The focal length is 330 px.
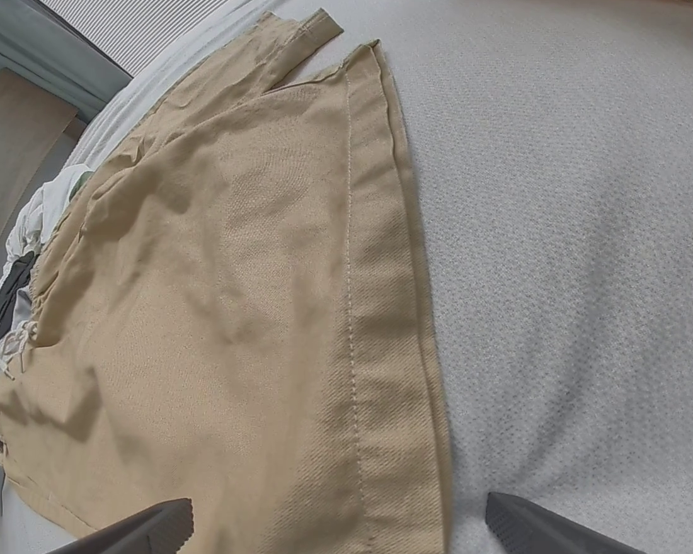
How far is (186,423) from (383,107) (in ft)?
0.52

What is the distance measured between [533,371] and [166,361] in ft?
0.50

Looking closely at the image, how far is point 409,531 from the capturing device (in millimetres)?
64

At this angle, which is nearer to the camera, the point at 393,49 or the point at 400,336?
the point at 400,336

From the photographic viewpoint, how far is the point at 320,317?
0.11m

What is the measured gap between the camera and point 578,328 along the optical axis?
67 mm

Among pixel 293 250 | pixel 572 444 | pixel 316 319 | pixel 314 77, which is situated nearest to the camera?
pixel 572 444

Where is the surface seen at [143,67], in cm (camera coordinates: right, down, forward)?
(-75.6, -84.0, 104.9)

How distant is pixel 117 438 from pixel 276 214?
0.462ft

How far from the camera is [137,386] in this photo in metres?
0.14

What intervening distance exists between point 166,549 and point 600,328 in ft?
0.40

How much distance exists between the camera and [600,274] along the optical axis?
6.9cm

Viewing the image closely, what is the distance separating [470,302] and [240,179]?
0.433 feet

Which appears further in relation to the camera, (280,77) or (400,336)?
(280,77)

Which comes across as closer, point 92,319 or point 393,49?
point 393,49

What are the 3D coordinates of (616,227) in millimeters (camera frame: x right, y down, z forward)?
(69, -16, 71)

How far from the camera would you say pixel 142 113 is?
46.0 centimetres

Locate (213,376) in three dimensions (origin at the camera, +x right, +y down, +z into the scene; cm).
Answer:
(-5.5, 3.9, 12.3)

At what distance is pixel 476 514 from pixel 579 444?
0.03 meters

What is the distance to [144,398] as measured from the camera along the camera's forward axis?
13.3 cm

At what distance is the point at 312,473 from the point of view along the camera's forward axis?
0.266ft

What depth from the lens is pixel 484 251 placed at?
0.09 meters

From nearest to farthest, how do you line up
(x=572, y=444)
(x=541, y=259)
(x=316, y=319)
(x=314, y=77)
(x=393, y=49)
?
(x=572, y=444) < (x=541, y=259) < (x=316, y=319) < (x=393, y=49) < (x=314, y=77)
